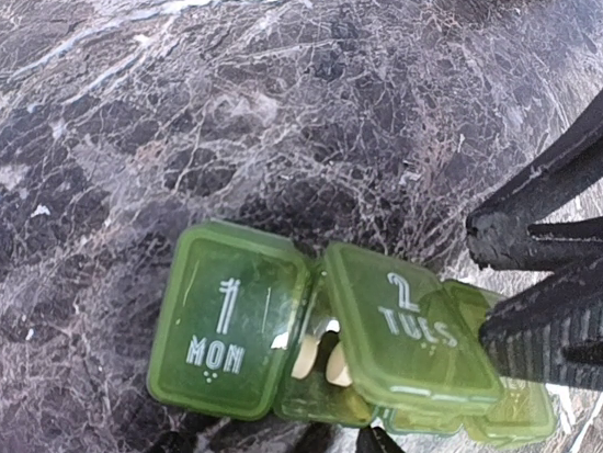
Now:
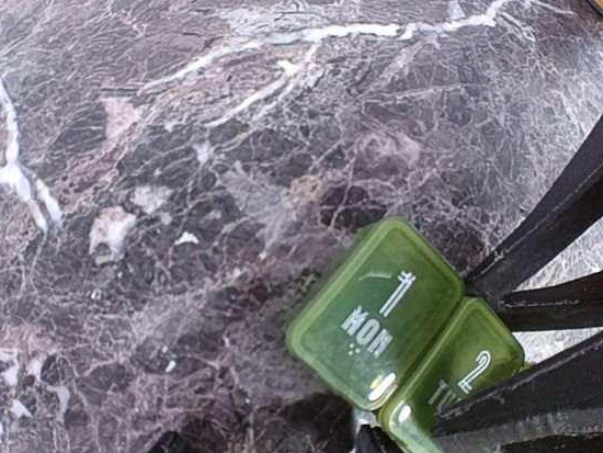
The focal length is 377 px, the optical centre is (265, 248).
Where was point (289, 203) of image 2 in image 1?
[134, 169]
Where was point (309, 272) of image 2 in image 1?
[153, 236]
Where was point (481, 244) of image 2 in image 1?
[353, 201]
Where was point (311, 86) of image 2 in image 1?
[164, 55]
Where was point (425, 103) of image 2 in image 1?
[288, 61]
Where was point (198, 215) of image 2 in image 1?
[51, 188]
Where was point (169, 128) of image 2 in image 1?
[30, 110]
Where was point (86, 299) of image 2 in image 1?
out of view
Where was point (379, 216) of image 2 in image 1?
[228, 177]
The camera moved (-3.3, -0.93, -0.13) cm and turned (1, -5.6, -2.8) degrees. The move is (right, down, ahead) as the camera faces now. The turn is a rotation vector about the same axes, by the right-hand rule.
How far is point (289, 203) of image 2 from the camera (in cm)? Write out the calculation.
Same point in image 1: (134, 169)
Lens distortion: too large to triangulate
Estimated depth ~ 10.6 cm
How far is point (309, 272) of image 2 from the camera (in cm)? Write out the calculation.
Same point in image 1: (153, 236)
Lens distortion: small
Corrected for the turn = (153, 236) rotated by (-1, 5.6, 2.8) degrees = (193, 238)
Disparity in x = 193 - 309 = -116 px
Pixels from centre = 193 - 265 = -72 px
Depth = (focal length * move right - pixels from centre * move ahead) / disparity = (377 * (-3.3) - (-72) * (-0.13)) / (-116) = (-1244.1 - 9.36) / (-116) = -1253.46 / (-116) = 10.8 cm
